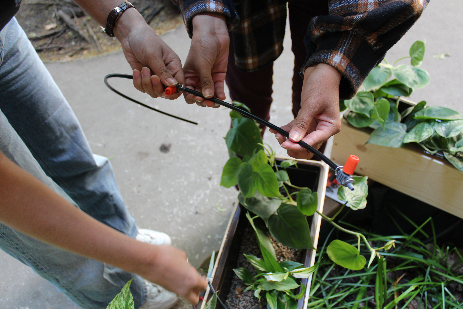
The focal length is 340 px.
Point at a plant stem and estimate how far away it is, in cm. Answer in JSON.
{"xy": [347, 231], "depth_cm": 65.4}
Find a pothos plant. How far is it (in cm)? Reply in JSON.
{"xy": [283, 204], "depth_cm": 71.4}
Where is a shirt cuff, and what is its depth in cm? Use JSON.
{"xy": [343, 59], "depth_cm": 57.7}
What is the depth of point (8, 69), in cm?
60.5
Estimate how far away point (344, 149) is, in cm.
92.6
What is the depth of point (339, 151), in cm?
94.6
